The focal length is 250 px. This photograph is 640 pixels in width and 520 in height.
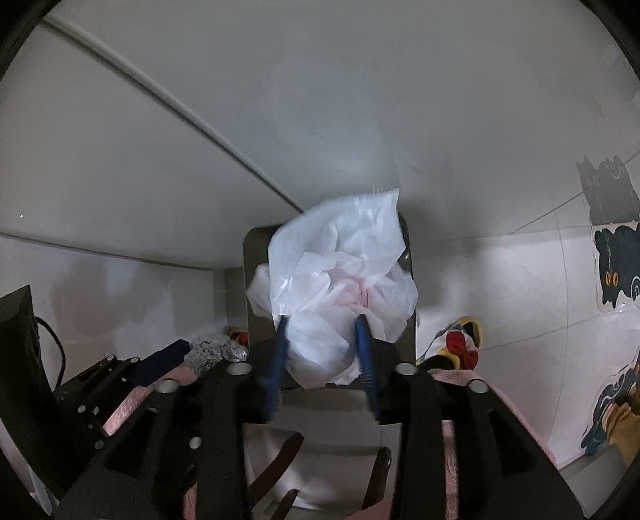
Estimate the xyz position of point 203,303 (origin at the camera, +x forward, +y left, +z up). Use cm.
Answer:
(58.9, 30.1, -10.6)

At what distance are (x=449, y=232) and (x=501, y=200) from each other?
6.93 inches

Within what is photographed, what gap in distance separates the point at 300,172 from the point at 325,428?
0.683 m

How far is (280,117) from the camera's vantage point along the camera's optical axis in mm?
106

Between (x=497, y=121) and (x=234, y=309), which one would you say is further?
(x=234, y=309)

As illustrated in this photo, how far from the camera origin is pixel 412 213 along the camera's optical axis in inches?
10.97

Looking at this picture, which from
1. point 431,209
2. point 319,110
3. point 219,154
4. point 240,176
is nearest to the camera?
point 319,110

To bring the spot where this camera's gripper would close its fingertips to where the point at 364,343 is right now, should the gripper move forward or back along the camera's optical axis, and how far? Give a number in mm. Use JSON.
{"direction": "back", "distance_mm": 36}

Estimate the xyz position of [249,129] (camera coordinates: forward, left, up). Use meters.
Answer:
(0.112, 0.036, 0.070)

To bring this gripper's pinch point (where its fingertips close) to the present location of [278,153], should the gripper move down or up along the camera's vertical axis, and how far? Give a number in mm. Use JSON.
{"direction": "up", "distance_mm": 103}

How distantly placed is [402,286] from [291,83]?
0.368 feet

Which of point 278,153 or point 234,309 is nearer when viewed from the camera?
point 278,153

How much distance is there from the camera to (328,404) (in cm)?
59.7

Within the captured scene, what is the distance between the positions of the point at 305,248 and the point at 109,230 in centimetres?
27.0

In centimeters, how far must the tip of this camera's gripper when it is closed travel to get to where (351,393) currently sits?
55.4

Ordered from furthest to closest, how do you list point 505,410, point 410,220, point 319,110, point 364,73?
point 410,220
point 319,110
point 364,73
point 505,410

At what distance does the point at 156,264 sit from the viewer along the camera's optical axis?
448 millimetres

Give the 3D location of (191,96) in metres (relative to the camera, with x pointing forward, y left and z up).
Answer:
(0.078, 0.056, 0.073)

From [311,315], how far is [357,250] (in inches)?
1.55

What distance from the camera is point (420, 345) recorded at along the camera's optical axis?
1.779 ft

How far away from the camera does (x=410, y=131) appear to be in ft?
0.388

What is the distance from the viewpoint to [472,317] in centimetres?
50.5

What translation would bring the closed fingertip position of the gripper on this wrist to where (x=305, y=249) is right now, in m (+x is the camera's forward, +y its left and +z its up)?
(0.002, 0.008, 0.044)

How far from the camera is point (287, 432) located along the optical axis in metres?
0.611

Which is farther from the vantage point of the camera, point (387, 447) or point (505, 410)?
point (387, 447)

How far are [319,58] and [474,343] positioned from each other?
0.614 meters

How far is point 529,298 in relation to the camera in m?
0.462
